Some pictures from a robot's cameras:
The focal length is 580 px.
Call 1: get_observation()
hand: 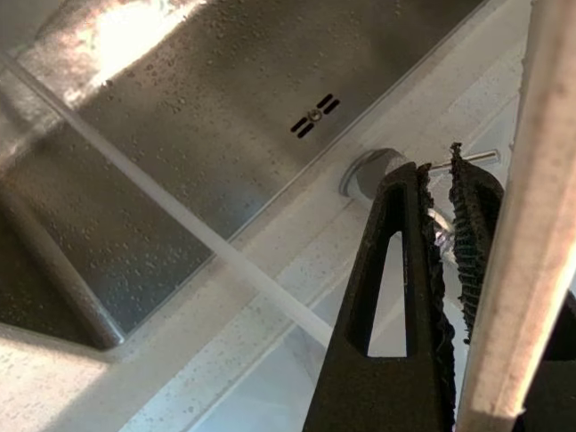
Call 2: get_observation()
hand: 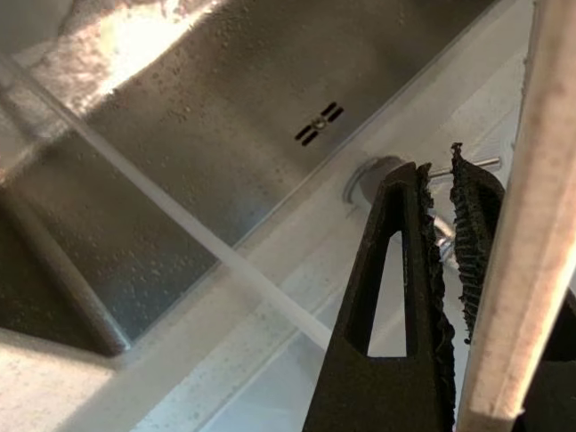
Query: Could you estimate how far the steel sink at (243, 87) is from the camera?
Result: 54.4 cm
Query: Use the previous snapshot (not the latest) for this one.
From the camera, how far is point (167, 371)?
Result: 52.5 cm
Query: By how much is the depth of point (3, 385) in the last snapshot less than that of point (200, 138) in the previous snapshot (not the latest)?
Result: 15.5 cm
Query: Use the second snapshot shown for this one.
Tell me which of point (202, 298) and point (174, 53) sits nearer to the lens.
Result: Point (202, 298)
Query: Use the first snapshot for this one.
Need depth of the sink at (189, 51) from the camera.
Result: 55.5 cm
